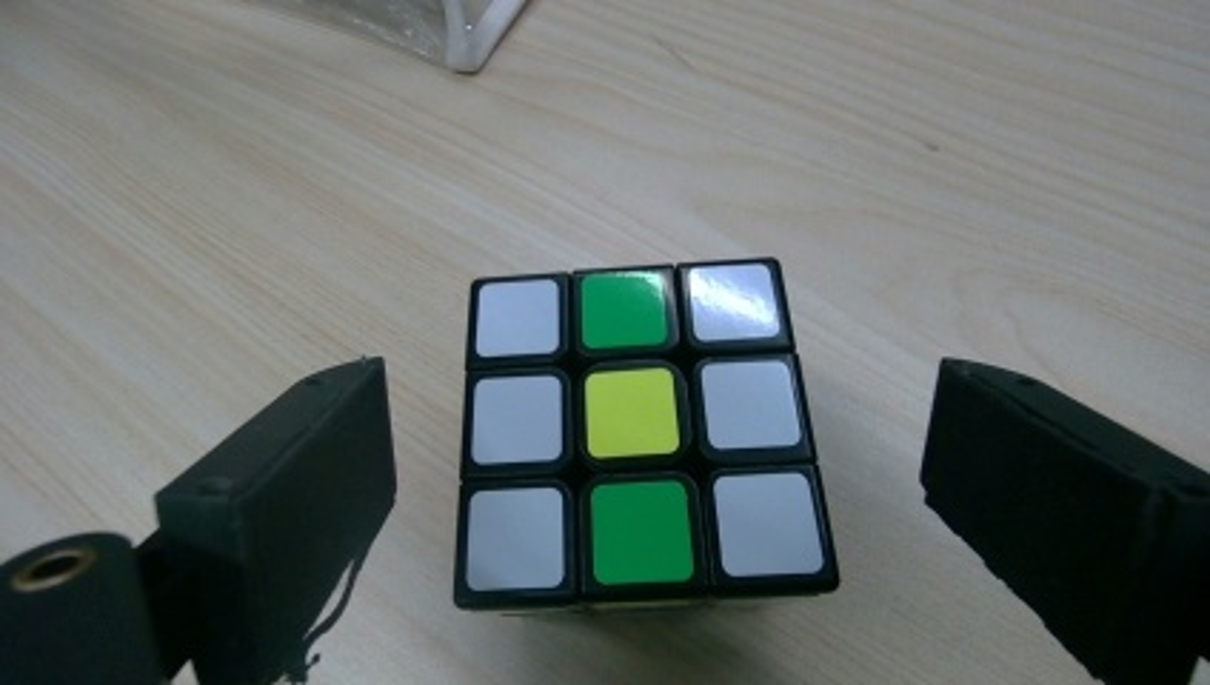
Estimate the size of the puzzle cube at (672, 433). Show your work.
Actual span ≈ 5.5 cm
Edges: (463, 446), (807, 426)
Span in the image = √((807 - 463)² + (446 - 426)²) = 345 px
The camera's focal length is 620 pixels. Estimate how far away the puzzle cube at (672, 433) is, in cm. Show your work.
Depth = focal length · actual span / span in the image = 620 · 5.5 / 345 = 9.9 cm
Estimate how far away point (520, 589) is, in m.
0.09
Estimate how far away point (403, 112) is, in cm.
21.2
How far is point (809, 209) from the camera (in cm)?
18.3
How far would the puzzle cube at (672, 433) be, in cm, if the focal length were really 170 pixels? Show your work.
Depth = focal length · actual span / span in the image = 170 · 5.5 / 345 = 2.7 cm
